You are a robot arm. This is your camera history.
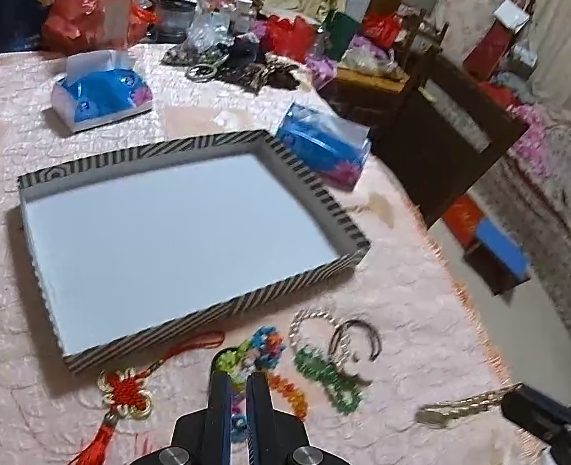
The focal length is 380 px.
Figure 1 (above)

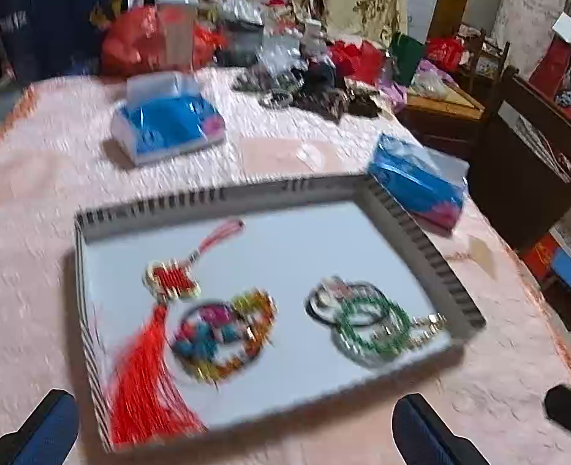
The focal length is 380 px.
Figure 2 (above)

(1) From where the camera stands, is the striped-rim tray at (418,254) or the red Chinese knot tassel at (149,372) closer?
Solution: The red Chinese knot tassel is nearer.
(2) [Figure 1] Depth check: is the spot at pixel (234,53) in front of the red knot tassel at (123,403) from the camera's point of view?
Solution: No.
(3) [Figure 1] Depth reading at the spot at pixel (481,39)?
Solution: The depth is 114.7 inches.
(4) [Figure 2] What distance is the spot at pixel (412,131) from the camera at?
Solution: Its depth is about 77.9 inches.
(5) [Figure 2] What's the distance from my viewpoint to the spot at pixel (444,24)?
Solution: Roughly 115.2 inches from the viewpoint.
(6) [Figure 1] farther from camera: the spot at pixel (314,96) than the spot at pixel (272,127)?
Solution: Yes.
